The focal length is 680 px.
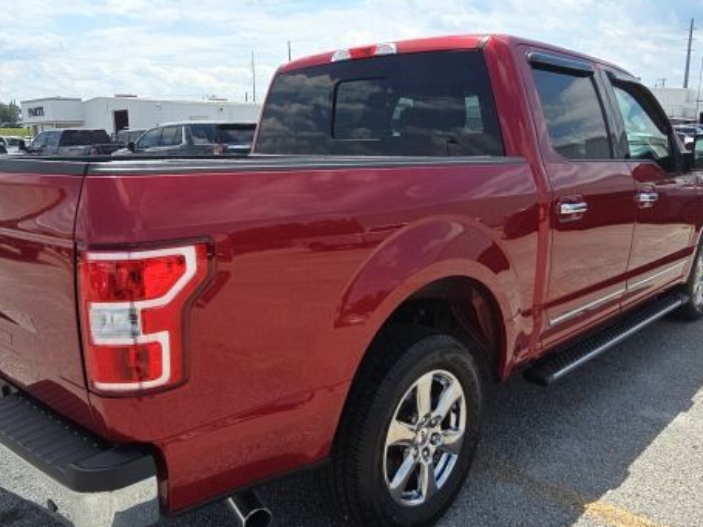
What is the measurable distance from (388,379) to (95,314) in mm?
1072

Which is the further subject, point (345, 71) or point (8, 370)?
point (345, 71)

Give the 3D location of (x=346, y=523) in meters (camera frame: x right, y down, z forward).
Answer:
(-0.02, 0.96, 2.50)

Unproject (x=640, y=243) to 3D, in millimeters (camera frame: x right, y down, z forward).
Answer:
(1734, -120, 4120)

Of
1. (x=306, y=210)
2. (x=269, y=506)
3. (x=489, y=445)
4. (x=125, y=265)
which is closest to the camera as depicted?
(x=125, y=265)

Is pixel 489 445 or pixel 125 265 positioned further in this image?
pixel 489 445

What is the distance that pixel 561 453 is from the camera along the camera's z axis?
11.1ft

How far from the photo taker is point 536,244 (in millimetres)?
3072

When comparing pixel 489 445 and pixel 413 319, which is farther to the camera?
pixel 489 445

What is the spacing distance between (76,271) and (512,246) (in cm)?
184

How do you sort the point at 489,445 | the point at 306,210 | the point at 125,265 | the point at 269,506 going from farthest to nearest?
the point at 489,445 > the point at 269,506 > the point at 306,210 > the point at 125,265

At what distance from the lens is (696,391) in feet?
13.7

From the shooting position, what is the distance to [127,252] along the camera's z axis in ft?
5.33

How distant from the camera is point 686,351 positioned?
492 cm

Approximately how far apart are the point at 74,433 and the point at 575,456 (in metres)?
2.43

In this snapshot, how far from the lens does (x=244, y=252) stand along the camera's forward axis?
183 cm

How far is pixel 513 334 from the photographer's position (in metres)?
3.03

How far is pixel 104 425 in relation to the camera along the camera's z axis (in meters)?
1.77

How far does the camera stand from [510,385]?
426cm

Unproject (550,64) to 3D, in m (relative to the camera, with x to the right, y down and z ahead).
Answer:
(1.00, -1.00, 3.45)

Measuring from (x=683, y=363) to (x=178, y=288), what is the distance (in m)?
4.06

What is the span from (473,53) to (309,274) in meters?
1.73

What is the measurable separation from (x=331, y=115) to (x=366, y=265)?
1776mm
